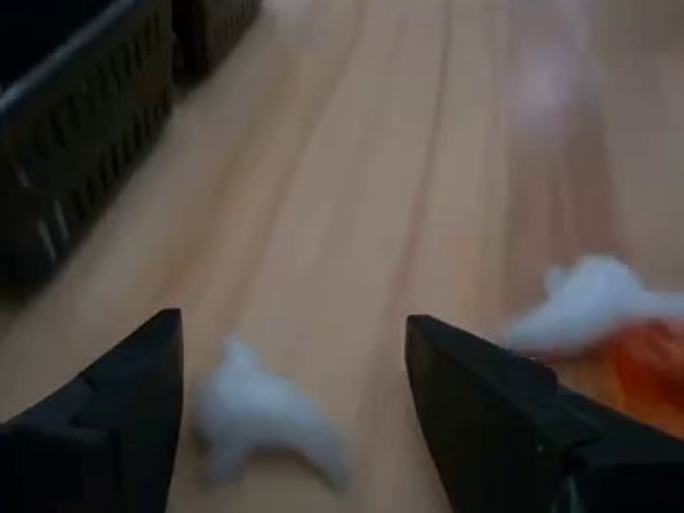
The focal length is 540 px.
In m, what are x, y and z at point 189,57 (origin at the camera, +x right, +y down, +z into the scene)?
(-0.056, -0.074, 0.192)

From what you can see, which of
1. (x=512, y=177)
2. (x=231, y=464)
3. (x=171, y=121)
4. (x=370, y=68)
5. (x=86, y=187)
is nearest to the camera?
(x=231, y=464)

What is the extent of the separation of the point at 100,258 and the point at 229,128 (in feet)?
0.231

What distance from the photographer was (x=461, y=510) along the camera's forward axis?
0.090 meters

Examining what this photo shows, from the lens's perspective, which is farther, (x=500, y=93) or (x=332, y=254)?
(x=500, y=93)

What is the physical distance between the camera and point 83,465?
0.171ft

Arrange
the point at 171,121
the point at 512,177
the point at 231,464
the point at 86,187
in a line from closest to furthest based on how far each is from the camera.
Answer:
the point at 231,464 < the point at 86,187 < the point at 512,177 < the point at 171,121

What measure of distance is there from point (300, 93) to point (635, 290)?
132 mm

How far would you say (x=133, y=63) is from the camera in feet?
0.466

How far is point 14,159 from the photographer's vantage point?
4.07 inches

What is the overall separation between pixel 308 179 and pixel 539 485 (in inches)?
4.46

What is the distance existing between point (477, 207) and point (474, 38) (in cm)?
10.7

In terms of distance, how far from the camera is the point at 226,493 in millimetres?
99

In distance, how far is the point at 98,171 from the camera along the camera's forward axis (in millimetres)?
139

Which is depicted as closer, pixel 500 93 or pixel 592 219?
pixel 592 219

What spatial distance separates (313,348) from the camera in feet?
0.400

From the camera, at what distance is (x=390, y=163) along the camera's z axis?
0.557ft

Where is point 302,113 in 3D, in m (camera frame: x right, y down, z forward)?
(-0.015, -0.052, 0.193)

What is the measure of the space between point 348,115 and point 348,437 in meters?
0.120

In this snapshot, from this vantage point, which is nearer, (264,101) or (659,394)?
(659,394)

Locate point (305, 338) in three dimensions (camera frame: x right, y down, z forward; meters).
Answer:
(-0.009, 0.019, 0.124)

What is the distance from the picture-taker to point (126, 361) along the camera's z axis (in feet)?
0.250

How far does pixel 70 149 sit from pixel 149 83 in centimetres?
4.3
